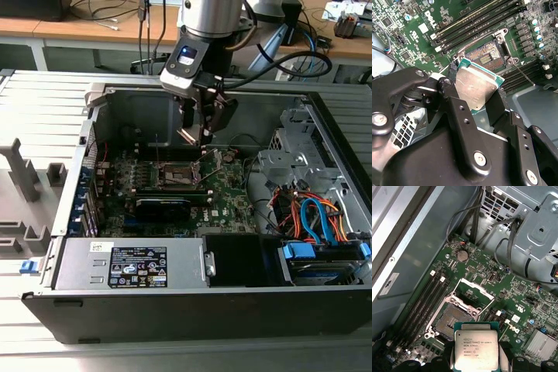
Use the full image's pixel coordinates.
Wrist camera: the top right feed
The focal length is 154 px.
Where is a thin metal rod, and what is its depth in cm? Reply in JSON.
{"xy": [522, 74], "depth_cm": 27.0}
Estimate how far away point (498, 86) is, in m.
0.15
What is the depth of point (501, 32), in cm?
25.0
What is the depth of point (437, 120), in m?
0.10
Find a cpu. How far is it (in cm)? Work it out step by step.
Pixel: (478, 87)
Endpoints: (457, 68), (490, 97)
Size in the image = √((490 - 457)² + (97 - 68)²) = 44 px
Real size ≈ 4.2 cm
Depth = focal length · real size / size in the image = 154 · 4.2 / 44 = 14.7 cm
